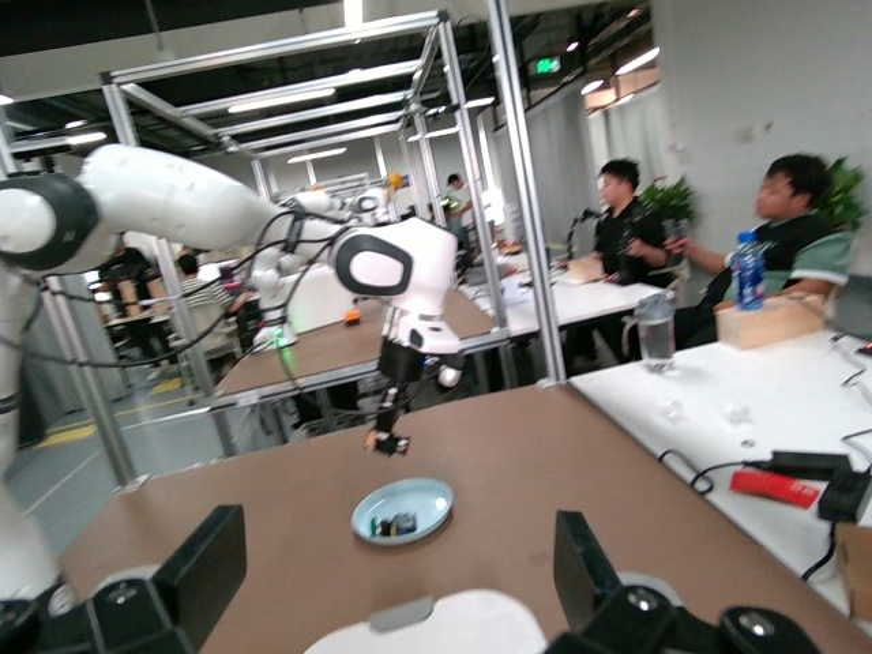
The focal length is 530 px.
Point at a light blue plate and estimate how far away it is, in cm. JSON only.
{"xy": [428, 497], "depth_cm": 99.9}
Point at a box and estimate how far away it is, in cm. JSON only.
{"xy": [788, 316], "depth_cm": 143.0}
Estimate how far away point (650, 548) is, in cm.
75.7
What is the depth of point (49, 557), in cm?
71.4
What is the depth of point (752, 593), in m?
0.645
